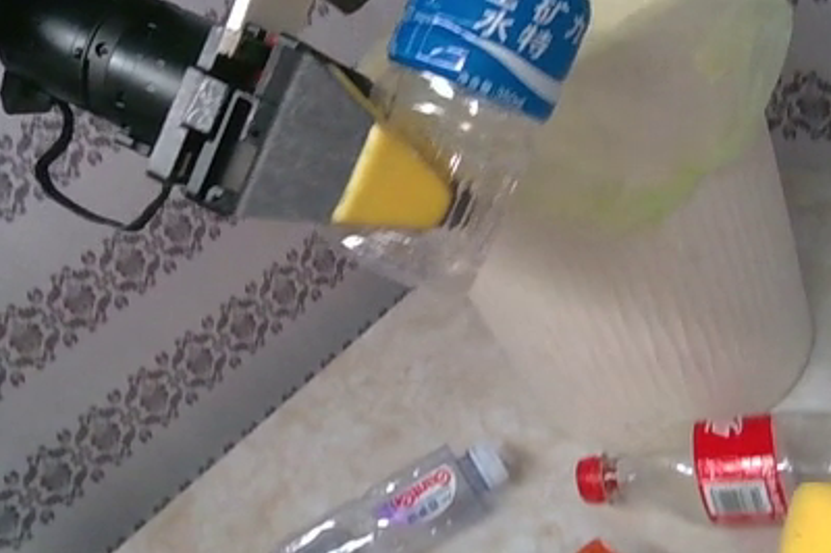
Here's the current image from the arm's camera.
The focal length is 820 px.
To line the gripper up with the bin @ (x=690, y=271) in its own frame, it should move 19cm to the right and 17cm down.
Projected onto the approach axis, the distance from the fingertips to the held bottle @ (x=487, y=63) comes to 20cm.
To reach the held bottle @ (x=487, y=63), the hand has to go right.
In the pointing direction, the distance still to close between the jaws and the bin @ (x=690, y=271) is 36cm.
